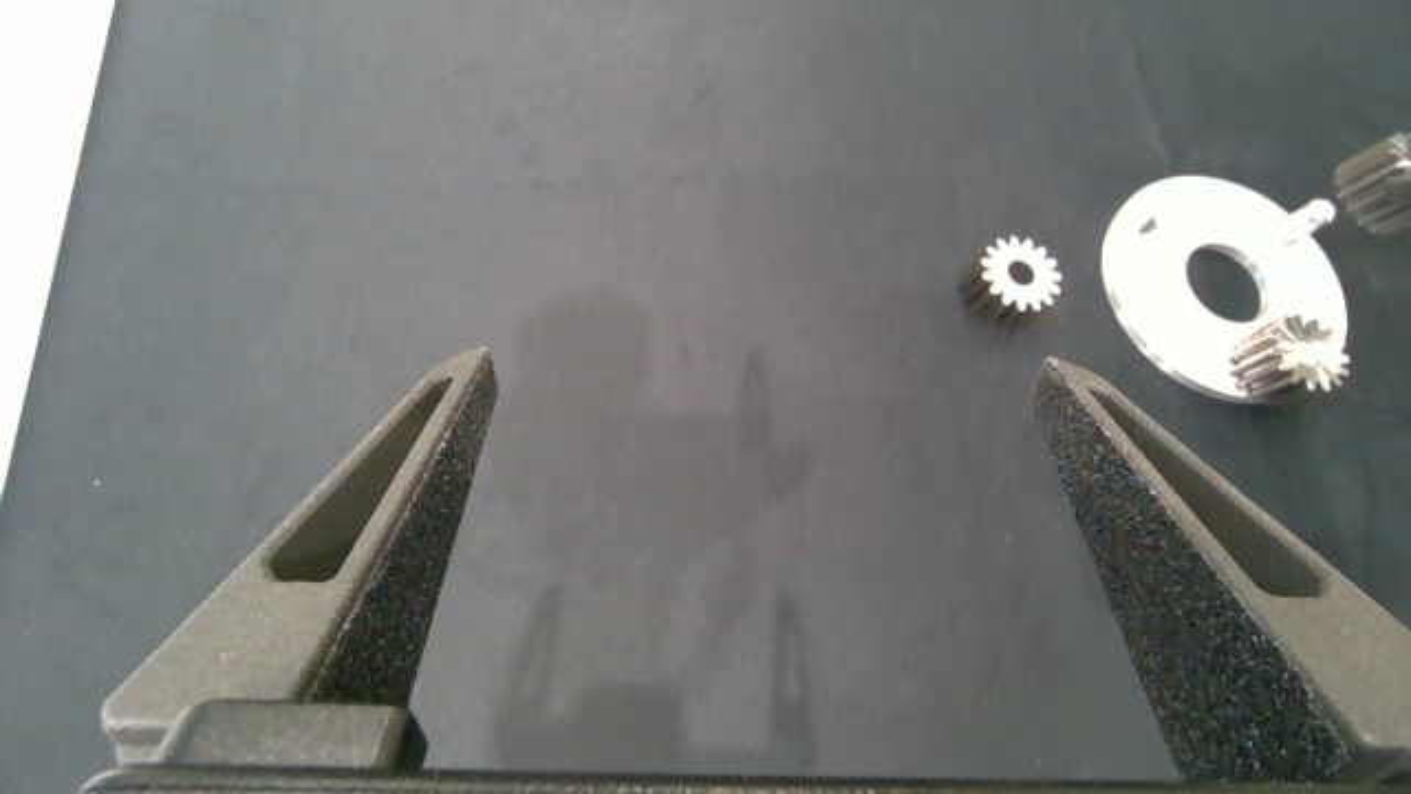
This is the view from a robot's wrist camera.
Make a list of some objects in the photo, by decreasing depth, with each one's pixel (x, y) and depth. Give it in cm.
- white ring plate: [1147, 245]; 40.4 cm
- small metal gear: [1015, 279]; 37.1 cm
- small metal gear: [1284, 356]; 35.6 cm

